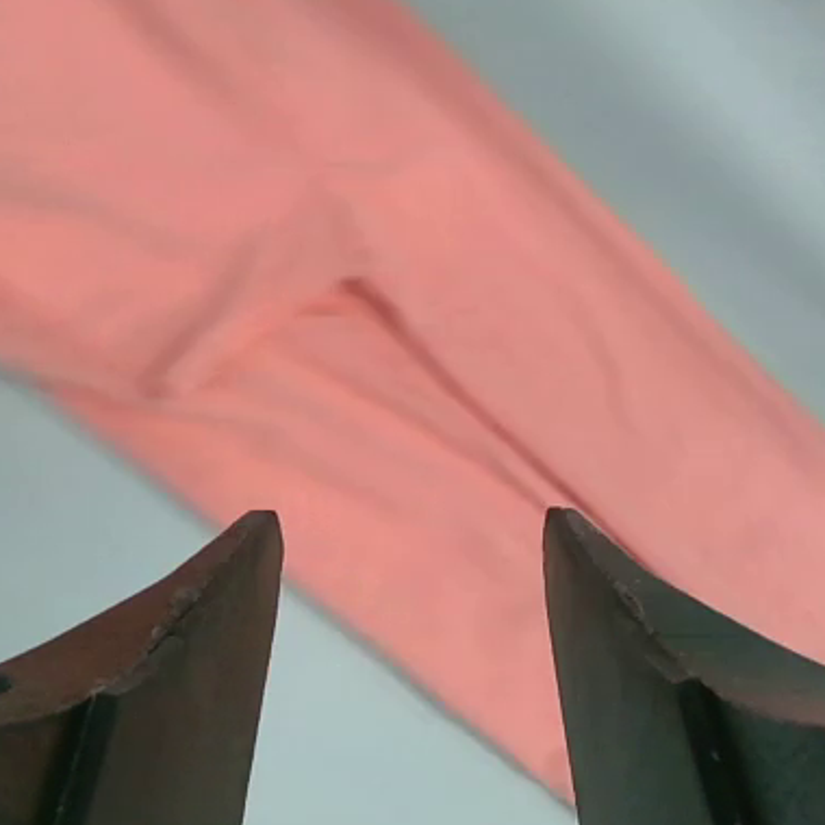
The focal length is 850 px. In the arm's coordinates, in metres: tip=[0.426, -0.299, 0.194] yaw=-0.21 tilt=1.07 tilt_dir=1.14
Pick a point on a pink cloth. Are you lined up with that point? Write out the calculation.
Pink cloth: pixel (137, 146)
Going straight down, the gripper lands at: (237, 526)
Offset right in the picture ≈ -0.039 m
Offset up in the picture ≈ 0.137 m
Picture right, in the arm's axes = (cos(yaw), sin(yaw)) = (cos(-0.21), sin(-0.21)) = (0.978, -0.208)
Picture up, in the arm's axes = (-sin(yaw), cos(yaw)) = (0.208, 0.978)
Move = offset right × picture right + offset up × picture up = -0.039 × (0.978, -0.208) + 0.137 × (0.208, 0.978) = (-0.010, 0.142) m
New position = tip + move = (0.426, -0.299) + (-0.010, 0.142) = (0.416, -0.157) m
Distance to move = √((-0.010)² + 0.142²) = 0.142 m
Lined up (within 0.02 m)? 0.142 ≥ 0.02, so no
